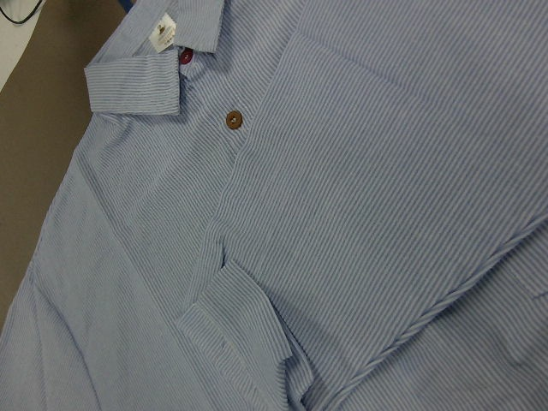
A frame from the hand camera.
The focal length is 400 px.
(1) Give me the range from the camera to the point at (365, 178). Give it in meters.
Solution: 0.231 m.
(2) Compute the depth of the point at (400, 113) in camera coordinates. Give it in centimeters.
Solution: 22.3 cm.
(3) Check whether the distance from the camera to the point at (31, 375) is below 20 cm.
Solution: No.
